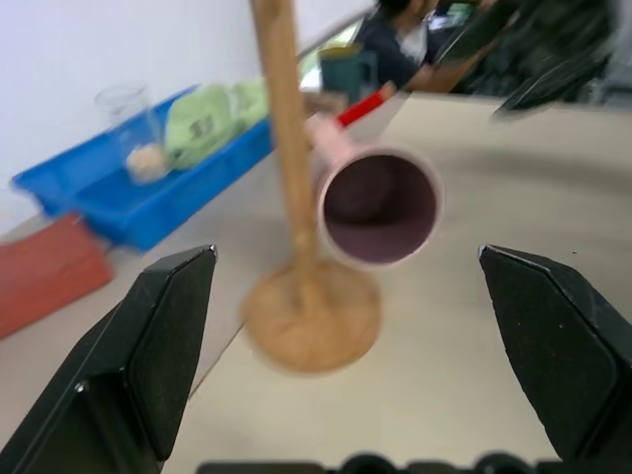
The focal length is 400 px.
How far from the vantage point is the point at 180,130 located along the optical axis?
0.600m

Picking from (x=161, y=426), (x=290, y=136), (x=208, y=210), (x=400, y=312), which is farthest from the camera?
(x=208, y=210)

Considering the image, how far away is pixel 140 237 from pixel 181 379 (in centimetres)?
40.5

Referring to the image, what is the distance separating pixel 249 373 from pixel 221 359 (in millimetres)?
31

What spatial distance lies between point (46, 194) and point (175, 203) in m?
0.160

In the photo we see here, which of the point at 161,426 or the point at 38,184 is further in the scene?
the point at 38,184

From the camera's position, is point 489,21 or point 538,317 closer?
point 538,317

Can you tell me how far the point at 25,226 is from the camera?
0.513 metres

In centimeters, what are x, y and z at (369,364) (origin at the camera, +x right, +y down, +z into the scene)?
(4.2, 10.2, 31.8)

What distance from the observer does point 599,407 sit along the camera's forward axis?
62 millimetres

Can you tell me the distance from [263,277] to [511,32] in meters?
0.294

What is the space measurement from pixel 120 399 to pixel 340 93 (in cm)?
75.2

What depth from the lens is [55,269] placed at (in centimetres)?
39.5

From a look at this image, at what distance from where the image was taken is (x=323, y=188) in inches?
9.77

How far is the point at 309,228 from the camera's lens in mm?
289

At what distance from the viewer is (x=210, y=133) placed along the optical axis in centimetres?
58.0

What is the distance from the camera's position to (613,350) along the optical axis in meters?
0.060

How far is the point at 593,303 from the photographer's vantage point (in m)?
0.069

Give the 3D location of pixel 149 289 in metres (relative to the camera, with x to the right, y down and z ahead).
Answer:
(-0.030, 0.010, 0.072)

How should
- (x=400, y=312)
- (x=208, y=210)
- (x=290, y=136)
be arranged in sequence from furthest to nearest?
1. (x=208, y=210)
2. (x=400, y=312)
3. (x=290, y=136)

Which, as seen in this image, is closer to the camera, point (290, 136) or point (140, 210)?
point (290, 136)

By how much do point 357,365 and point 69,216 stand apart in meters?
0.373

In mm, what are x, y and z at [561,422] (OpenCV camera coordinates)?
(44, 33, 70)
